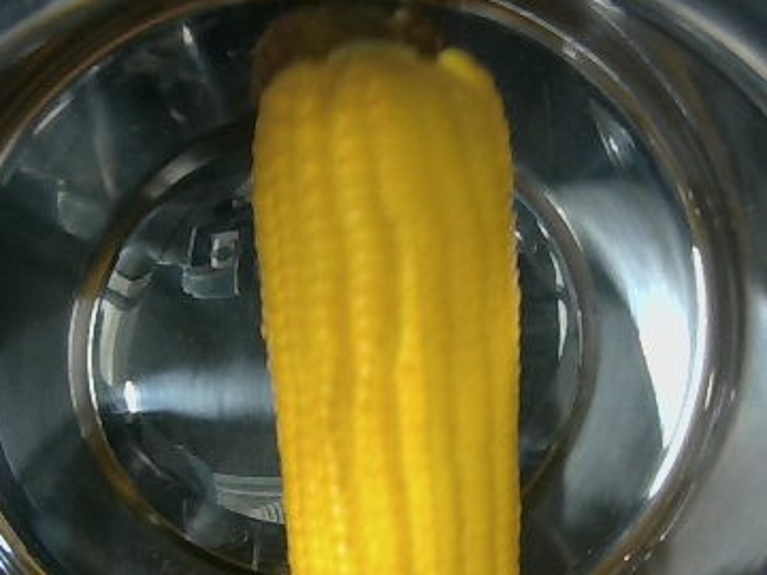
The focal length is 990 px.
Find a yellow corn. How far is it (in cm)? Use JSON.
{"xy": [382, 167], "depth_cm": 17.5}
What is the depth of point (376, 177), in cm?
17.5
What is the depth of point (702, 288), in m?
0.237
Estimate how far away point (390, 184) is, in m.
0.175
